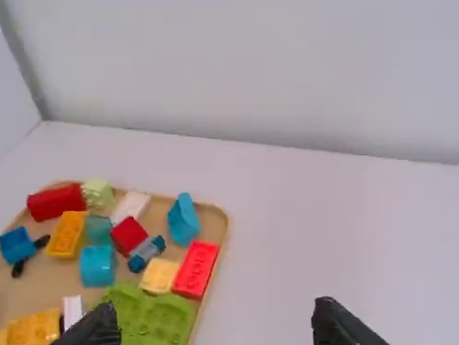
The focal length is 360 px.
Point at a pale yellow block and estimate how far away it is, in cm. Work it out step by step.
Pixel: (159, 275)
Edge pixels: (145, 270), (173, 280)
Size in the image = √((173 − 145)² + (280 − 270)²) = 30 px
True size ≈ 3.2 cm
Distance = focal length × true size ÷ size in the image = 360 × 3.2 ÷ 30 = 38.4 cm
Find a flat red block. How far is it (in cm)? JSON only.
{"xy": [195, 268], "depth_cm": 38.0}
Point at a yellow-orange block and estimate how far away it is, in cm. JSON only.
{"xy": [29, 336], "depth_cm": 31.7}
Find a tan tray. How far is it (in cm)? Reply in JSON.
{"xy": [38, 285], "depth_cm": 38.6}
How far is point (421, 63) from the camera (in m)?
0.450
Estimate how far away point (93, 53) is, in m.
0.560
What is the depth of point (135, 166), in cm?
53.5
